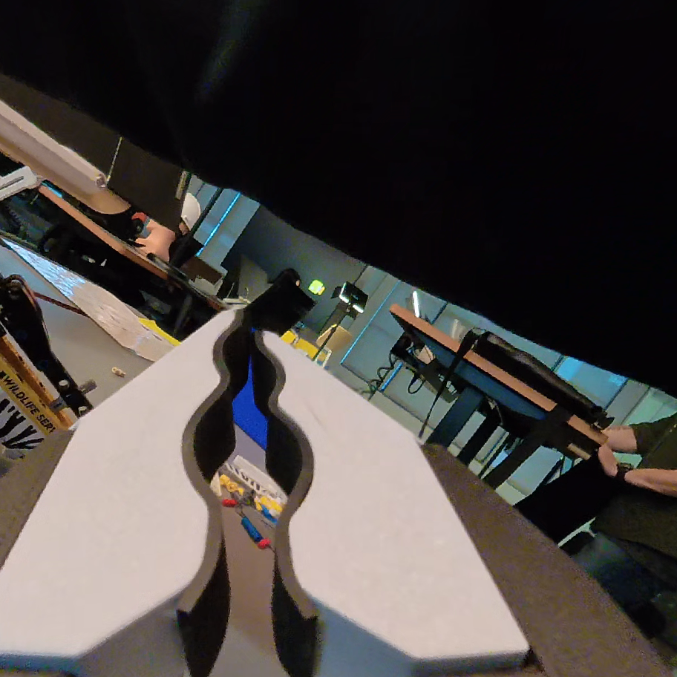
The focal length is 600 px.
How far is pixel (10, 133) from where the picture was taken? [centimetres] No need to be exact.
43 centimetres from the camera.
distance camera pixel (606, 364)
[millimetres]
181 millimetres, roughly.
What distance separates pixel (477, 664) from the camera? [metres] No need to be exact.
That's 0.06 metres.
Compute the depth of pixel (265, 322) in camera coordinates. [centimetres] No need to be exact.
About 281 centimetres from the camera.
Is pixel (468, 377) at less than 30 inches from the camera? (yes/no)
No
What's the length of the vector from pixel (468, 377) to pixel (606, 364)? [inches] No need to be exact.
71 inches or so.
